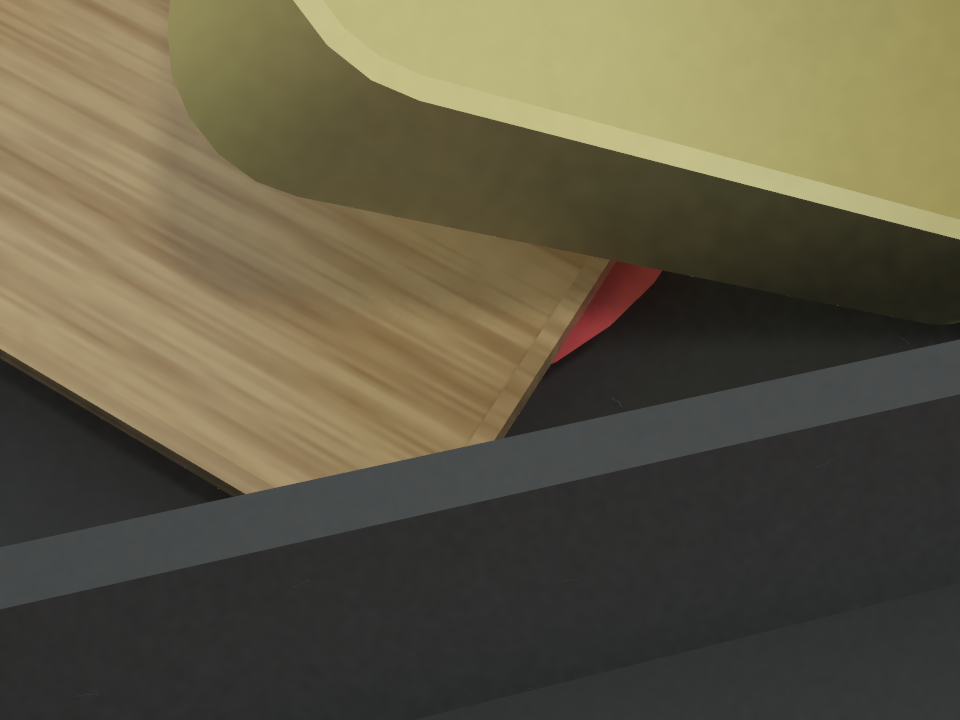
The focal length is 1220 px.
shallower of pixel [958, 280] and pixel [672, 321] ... pixel [958, 280]
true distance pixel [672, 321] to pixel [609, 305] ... 3.7 cm
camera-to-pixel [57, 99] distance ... 42.0 cm
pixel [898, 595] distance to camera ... 37.8 cm
